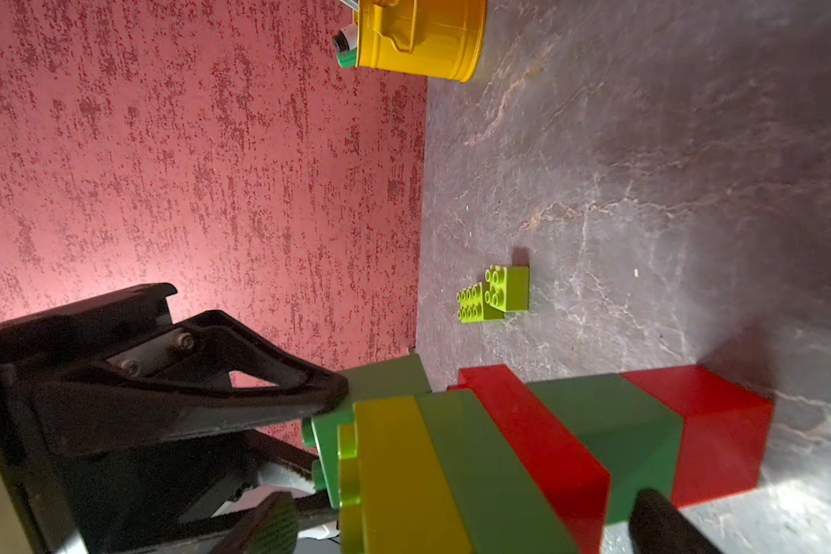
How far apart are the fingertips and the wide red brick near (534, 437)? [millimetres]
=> approx 27 millimetres
